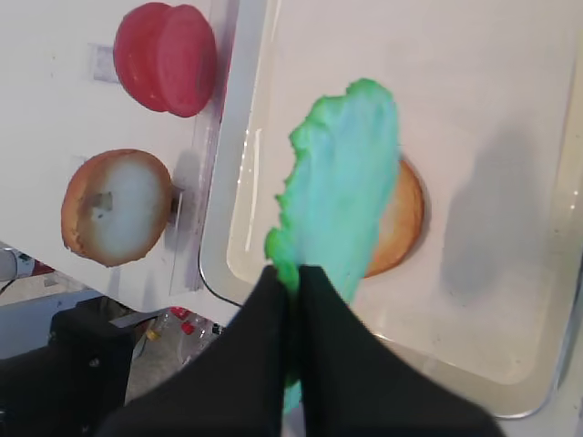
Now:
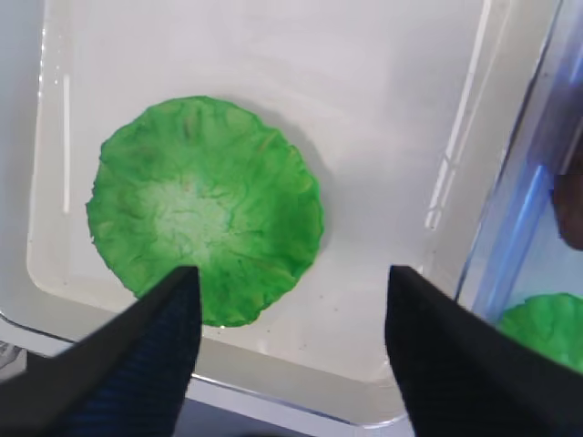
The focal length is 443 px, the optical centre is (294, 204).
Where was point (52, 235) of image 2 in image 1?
[245, 233]
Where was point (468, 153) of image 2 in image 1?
out of view
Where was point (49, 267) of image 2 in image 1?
[240, 258]
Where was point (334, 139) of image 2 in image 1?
[461, 153]
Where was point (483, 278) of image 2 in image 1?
out of view
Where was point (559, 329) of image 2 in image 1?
out of view
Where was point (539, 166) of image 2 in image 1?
out of view
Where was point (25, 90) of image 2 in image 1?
[240, 130]
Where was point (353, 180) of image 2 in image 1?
[478, 187]
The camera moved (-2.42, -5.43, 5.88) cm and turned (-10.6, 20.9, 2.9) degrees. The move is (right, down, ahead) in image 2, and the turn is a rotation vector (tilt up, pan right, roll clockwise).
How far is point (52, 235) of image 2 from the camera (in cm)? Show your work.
Same point in image 1: (245, 233)
Lens distortion: small
With the camera's turn undone = (245, 233) rotated by (10.6, -20.9, -2.9) degrees = (65, 156)
Parallax in y = 156 - 235 = -79 px
Pixels from centre = 156 - 204 = -48 px
Depth = (focal length · move down - pixels from centre · move ahead) / parallax = (443 · (-5.43) - (-48) · 5.88) / (-79) = (-2405.49 - (-282.24)) / (-79) = -2123.25 / (-79) = 26.9 cm
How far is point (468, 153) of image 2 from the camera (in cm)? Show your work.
Same point in image 1: out of view, so can't triangulate
Depth ≈ 22.2 cm
